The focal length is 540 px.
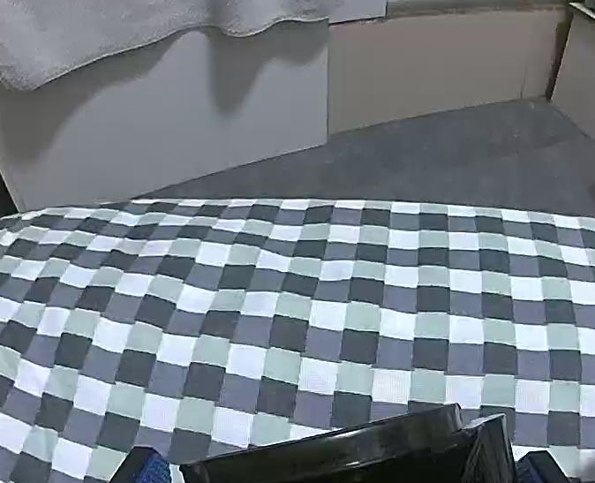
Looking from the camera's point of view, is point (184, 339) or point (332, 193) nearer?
point (184, 339)

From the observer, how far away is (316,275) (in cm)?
16.9

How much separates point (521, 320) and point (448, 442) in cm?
7.2

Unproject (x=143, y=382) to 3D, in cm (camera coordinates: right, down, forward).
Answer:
(-4.3, 3.8, 14.2)

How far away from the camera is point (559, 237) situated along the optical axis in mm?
179

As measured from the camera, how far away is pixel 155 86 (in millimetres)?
865

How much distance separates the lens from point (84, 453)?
128 mm

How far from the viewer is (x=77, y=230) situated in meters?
0.19

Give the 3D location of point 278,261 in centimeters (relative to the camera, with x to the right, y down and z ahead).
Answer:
(-0.6, 0.6, 17.4)

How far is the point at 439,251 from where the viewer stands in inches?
6.89

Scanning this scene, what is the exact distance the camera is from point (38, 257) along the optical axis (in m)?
0.17

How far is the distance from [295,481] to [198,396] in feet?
0.19

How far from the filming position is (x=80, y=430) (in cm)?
13.2

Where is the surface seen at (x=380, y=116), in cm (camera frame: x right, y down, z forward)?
(17.0, -26.7, 112.2)

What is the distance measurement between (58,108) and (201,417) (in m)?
0.82

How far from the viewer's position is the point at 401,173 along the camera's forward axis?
3.362 feet

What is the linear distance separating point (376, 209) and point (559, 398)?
0.09 m

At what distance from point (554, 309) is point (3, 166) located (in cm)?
92.6

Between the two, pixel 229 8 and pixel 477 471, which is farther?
pixel 229 8

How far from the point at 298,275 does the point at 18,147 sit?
838 mm

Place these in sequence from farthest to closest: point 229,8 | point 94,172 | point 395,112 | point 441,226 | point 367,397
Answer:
1. point 395,112
2. point 94,172
3. point 229,8
4. point 441,226
5. point 367,397

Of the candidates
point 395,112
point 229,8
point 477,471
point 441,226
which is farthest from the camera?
point 395,112

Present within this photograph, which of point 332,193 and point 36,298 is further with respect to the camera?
point 332,193
